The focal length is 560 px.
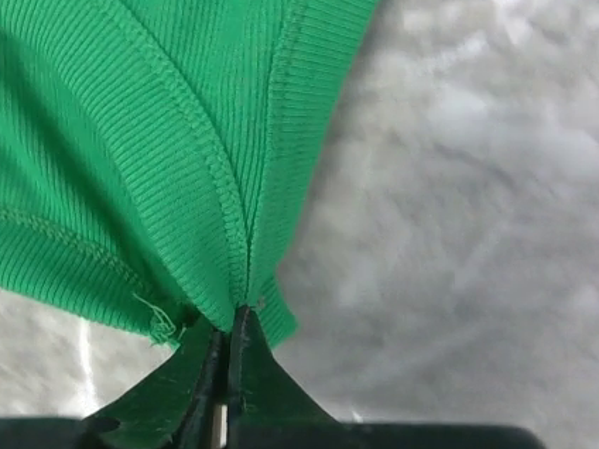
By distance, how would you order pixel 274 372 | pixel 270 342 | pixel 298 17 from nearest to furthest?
1. pixel 274 372
2. pixel 298 17
3. pixel 270 342

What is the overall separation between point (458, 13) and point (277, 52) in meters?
0.049

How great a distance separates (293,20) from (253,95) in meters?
0.020

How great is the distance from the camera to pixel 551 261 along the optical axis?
167 mm

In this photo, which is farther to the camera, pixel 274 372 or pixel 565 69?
pixel 565 69

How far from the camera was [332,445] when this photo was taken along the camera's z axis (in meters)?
0.033

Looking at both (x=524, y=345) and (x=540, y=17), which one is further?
(x=524, y=345)

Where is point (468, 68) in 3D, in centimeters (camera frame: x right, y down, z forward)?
(4.4, -4.1, 15.2)

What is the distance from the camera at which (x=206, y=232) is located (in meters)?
0.142

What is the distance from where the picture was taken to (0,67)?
0.145 metres

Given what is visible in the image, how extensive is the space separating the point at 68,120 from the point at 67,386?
0.287 feet

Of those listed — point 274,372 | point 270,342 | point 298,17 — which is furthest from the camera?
point 270,342

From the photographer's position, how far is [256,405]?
0.083 metres

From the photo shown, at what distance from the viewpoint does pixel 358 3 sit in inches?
5.60

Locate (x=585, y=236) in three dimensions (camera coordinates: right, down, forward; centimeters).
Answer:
(8.1, 0.4, 16.5)

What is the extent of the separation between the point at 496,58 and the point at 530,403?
0.347ft

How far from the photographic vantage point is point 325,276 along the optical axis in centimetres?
16.7

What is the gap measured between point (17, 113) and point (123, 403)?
3.91 inches

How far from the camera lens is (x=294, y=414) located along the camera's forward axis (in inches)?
3.12

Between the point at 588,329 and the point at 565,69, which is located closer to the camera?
the point at 565,69

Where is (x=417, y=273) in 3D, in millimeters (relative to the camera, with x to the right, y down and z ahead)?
(34, 15, 167)

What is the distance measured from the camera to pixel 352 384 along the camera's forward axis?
17.7 cm

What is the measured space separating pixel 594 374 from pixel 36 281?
0.170m
